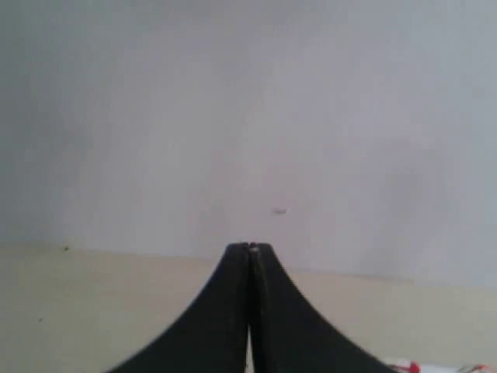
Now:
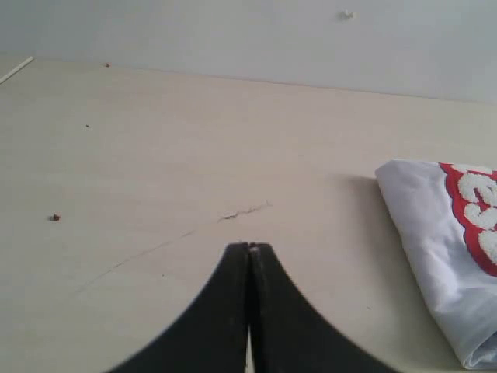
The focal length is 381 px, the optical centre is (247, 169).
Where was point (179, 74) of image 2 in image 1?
[133, 255]
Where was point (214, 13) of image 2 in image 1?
[169, 206]
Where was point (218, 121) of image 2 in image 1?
[166, 309]
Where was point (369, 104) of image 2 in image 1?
[305, 284]
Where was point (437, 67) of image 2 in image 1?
[359, 251]
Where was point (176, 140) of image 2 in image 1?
[124, 334]
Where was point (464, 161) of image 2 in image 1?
[388, 346]
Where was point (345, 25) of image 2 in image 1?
[280, 217]
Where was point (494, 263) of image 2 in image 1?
out of view
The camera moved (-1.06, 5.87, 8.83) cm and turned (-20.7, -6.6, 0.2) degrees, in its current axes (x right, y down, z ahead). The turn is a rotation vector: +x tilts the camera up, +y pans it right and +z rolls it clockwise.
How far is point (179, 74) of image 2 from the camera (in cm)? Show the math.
In image 1: (133, 255)
Lens distortion: small
Corrected for the turn = (133, 255) rotated by (20.7, 6.6, -0.2) degrees = (181, 115)
Disparity in y = 115 − 74 = 41 px
Pixels from centre = 115 − 169 = -54 px
Depth = (focal length × move down − pixels from centre × move ahead) ÷ disparity = (381 × 5.87 − (-54) × 8.83) ÷ 41 = (2236.47 − (-476.82)) ÷ 41 = 2713.29 ÷ 41 = 66.2 cm
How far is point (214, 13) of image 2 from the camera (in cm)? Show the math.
In image 1: (169, 206)
Lens distortion: small
Corrected for the turn = (169, 206) rotated by (20.7, 6.6, -0.2) degrees = (213, 66)
Disparity in y = 66 − 13 = 53 px
Pixels from centre = 66 − 169 = -103 px
Depth = (focal length × move down − pixels from centre × move ahead) ÷ disparity = (381 × 5.87 − (-103) × 8.83) ÷ 53 = (2236.47 − (-909.49)) ÷ 53 = 3145.96 ÷ 53 = 59.4 cm
